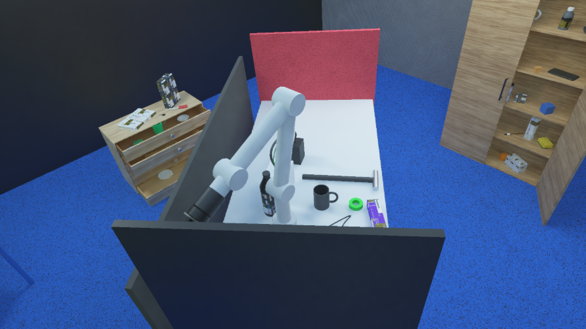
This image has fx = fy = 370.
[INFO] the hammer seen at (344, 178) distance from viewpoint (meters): 1.62
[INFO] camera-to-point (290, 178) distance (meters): 1.57
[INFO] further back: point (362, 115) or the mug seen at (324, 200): point (362, 115)
